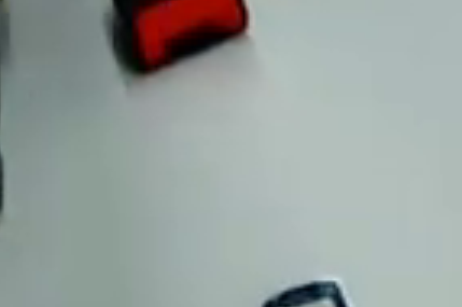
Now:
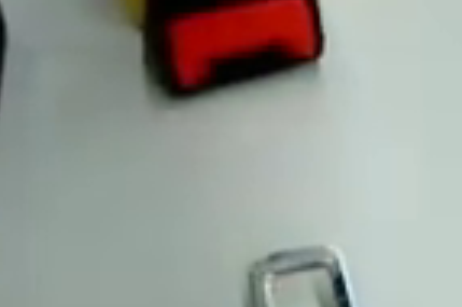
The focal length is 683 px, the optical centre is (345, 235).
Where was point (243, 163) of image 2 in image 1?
[191, 95]
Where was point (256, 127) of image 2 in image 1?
[197, 73]
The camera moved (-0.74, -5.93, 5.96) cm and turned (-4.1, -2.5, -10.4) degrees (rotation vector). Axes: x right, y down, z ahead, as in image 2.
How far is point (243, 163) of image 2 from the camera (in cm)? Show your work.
In image 1: (191, 95)
Lens distortion: too large to triangulate
Estimated depth ~ 18.8 cm
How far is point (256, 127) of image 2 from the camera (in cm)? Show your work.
In image 1: (197, 73)
Lens distortion: too large to triangulate
Estimated depth ~ 19.6 cm
